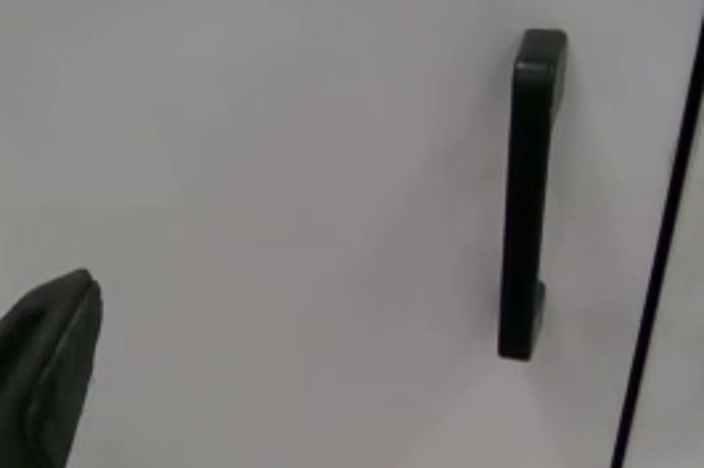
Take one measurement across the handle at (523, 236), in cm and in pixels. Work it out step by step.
Actual size ≈ 9.8 cm
Edge pixels: (512, 357), (542, 31)
Apparent size = √((542 − 512)² + (357 − 31)²) = 327 px
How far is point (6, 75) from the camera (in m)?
0.289
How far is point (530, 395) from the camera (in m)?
0.313
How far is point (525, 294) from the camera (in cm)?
25.4
